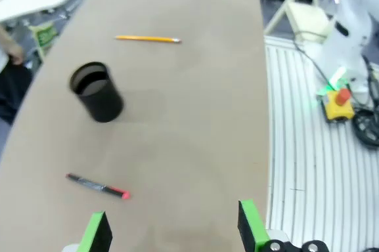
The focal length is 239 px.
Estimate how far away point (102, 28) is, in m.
0.622
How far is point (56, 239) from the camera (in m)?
0.403
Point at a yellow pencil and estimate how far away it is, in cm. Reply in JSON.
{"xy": [148, 38], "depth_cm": 57.5}
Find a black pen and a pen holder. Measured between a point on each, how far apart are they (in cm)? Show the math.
Black pen: pixel (96, 185), depth: about 43.1 cm
Pen holder: pixel (96, 93), depth: about 40.6 cm
Difference in the image plane: about 16.9 cm
Depth difference = 43.1 - 40.6 = 2.5 cm
Straight-line distance = sqrt(difference in the image plane^2 + depth difference^2) = sqrt(16.9^2 + 2.5^2) = 17.1 cm
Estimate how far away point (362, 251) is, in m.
0.434
